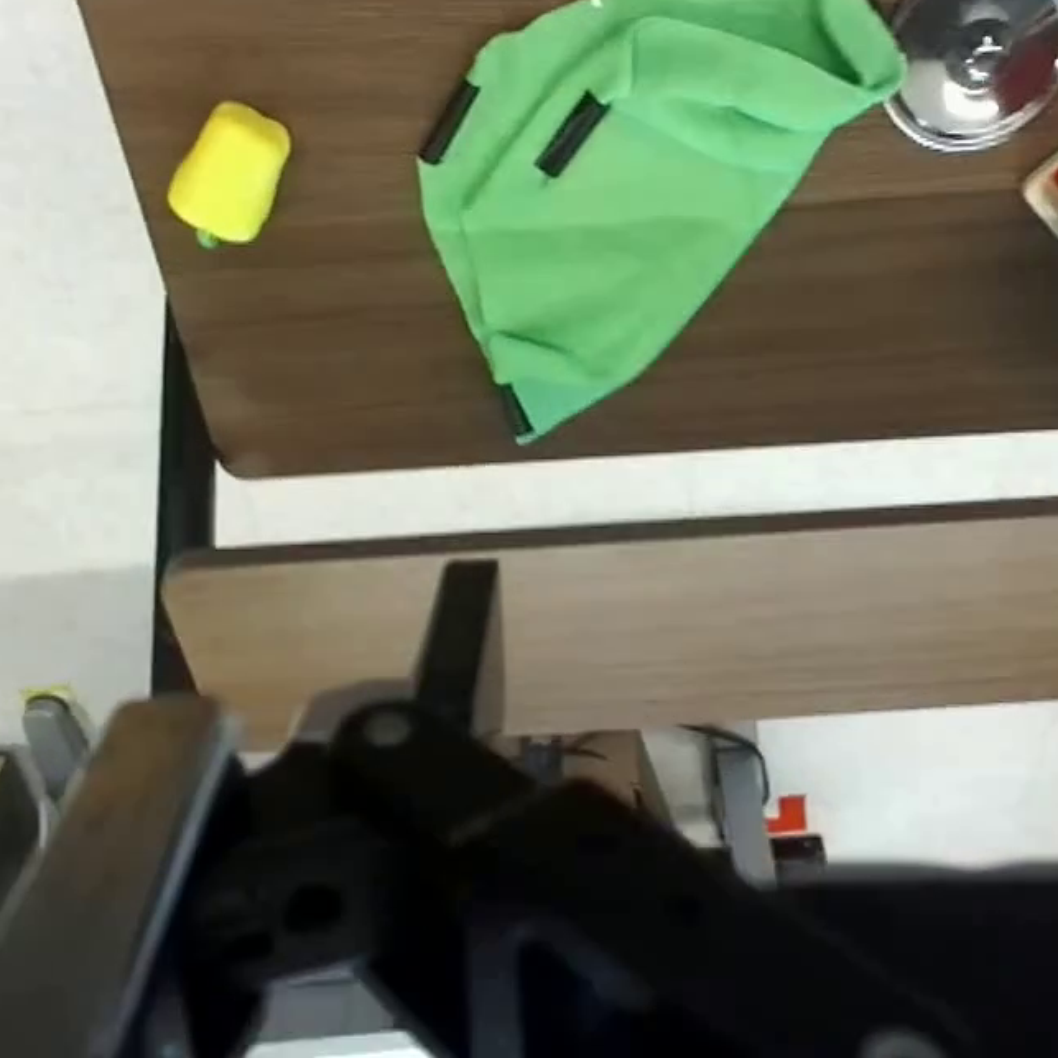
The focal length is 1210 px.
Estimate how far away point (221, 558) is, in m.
0.551
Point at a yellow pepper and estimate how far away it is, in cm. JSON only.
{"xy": [231, 173], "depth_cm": 53.9}
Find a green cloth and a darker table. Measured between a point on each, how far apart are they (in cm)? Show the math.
Green cloth: pixel (614, 203), depth ≈ 59.5 cm
Darker table: pixel (846, 318), depth ≈ 64.8 cm
Difference across the image ≈ 13.4 cm
Depth difference = 64.8 - 59.5 = 5.3 cm
Distance = √(difference across the image² + depth difference²) = √(13.4² + 5.3²) = 14.4 cm
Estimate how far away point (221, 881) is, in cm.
10.4
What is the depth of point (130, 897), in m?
0.090
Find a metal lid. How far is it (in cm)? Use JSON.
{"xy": [969, 55], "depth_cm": 55.4}
